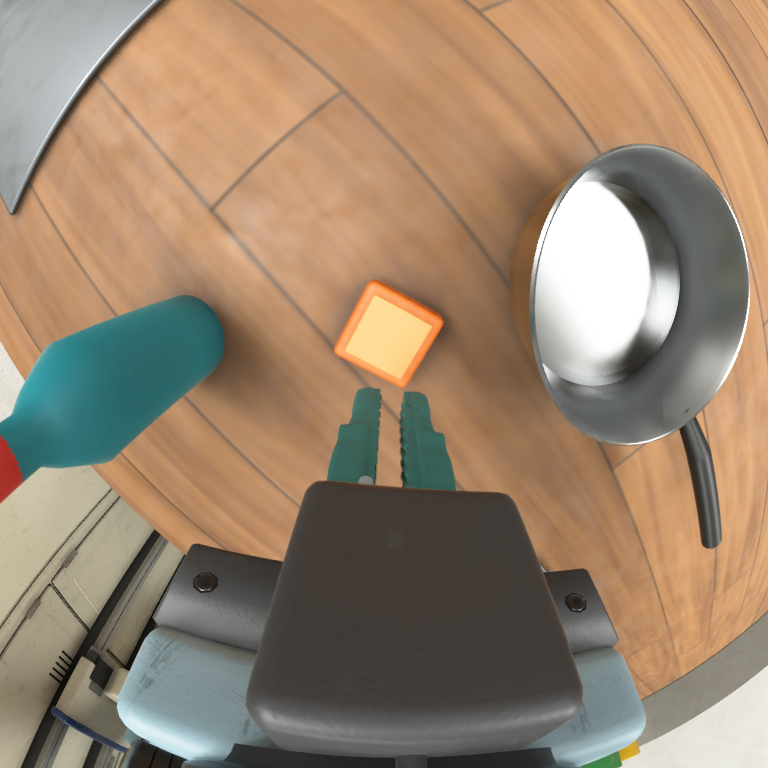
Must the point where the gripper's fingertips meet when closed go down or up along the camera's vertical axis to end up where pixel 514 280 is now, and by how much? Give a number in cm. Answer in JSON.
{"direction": "up", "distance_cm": 7.2}

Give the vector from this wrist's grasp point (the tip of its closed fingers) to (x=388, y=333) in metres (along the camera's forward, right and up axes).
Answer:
(0.041, 0.000, 0.040)

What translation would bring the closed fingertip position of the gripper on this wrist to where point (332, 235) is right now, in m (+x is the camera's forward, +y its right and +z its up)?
(0.043, -0.036, 0.104)

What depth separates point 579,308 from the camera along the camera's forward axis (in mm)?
219

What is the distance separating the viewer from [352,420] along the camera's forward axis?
0.134 metres

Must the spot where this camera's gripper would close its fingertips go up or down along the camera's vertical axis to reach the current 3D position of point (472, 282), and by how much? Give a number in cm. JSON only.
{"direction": "up", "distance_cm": 7.6}

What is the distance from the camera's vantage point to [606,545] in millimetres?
317

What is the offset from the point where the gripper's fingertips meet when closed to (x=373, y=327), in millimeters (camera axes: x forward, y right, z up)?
(40, -9, 44)

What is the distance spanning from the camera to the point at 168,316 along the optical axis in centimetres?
18.3

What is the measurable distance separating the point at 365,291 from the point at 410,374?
0.059m

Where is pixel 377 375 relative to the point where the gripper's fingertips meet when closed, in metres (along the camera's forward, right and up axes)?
(0.057, -0.007, 0.016)

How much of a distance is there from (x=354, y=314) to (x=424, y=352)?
1.91 inches

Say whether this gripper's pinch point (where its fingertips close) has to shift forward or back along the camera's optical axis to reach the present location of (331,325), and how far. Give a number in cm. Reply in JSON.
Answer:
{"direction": "forward", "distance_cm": 6.5}

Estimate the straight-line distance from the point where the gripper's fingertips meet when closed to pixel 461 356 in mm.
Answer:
92

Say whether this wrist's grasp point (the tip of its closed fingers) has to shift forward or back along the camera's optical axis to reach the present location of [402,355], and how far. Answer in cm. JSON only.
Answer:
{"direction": "forward", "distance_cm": 4.6}

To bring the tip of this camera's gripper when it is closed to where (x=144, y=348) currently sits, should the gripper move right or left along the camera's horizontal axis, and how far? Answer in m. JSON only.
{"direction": "left", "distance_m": 0.125}

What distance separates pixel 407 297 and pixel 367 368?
5.0 centimetres

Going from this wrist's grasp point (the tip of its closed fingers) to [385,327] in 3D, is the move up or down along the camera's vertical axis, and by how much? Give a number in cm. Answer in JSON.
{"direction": "up", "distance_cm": 4.4}

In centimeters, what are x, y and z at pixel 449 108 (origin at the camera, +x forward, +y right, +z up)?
(17.6, 4.2, 17.5)

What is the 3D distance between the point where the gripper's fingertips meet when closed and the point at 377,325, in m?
0.060
